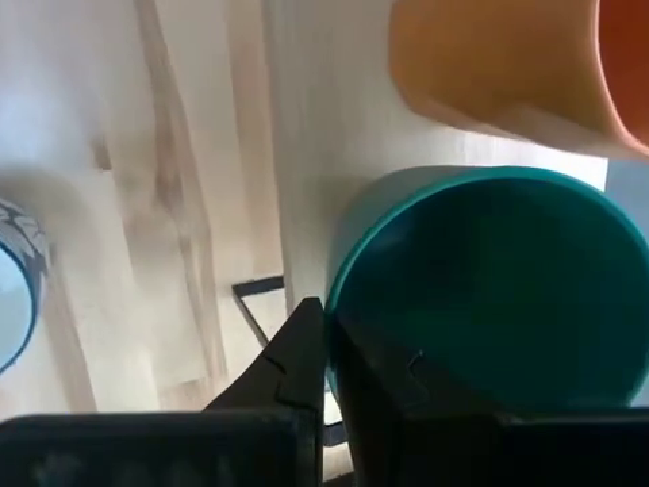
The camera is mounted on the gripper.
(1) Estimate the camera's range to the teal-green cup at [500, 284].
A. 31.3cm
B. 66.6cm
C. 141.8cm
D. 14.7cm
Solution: D
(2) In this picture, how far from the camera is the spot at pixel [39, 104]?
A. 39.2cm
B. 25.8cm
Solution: B
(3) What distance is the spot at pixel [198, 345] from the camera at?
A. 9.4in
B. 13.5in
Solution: B
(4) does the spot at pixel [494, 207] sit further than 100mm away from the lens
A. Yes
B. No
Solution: A
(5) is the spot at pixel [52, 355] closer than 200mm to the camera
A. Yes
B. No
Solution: B
